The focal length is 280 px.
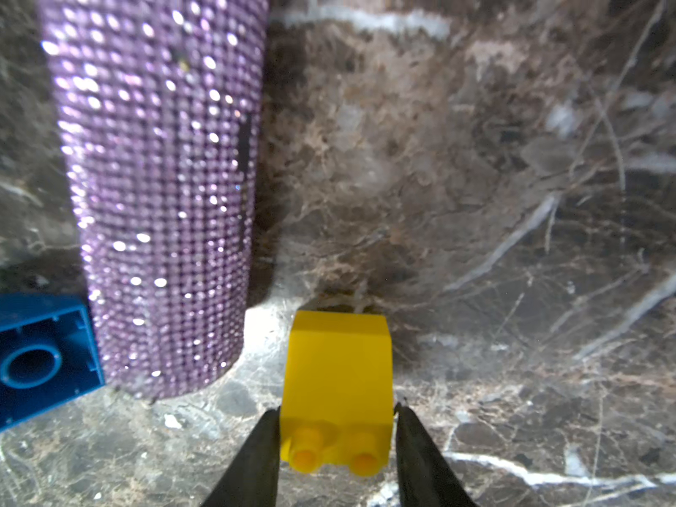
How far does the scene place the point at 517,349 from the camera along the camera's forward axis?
0.345 feet

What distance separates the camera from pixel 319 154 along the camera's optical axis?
0.09 meters

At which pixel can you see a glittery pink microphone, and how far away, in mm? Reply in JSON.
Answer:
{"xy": [161, 189], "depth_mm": 53}

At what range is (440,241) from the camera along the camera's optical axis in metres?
0.09

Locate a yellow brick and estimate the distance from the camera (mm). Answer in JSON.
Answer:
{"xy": [338, 382], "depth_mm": 84}

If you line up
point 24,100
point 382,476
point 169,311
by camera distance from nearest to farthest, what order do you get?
point 169,311 → point 24,100 → point 382,476

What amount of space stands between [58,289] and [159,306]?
7.4 cm

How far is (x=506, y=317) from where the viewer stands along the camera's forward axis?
4.00 inches

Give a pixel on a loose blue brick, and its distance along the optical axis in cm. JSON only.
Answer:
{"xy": [16, 365], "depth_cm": 8.9}

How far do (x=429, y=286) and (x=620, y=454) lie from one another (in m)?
0.11

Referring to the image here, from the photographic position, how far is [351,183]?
88 millimetres

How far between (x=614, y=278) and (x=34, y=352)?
0.20m

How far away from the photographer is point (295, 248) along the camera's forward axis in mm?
94

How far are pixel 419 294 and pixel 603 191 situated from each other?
63 millimetres

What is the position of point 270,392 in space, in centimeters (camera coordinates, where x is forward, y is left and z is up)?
(11.2, 2.7, -5.2)

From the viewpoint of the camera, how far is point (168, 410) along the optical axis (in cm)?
11.5

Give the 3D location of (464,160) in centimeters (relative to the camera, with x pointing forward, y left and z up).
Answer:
(8.7, -3.8, 2.6)

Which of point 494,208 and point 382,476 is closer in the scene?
point 494,208

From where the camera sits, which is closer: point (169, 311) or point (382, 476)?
point (169, 311)

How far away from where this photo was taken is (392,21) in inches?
3.01
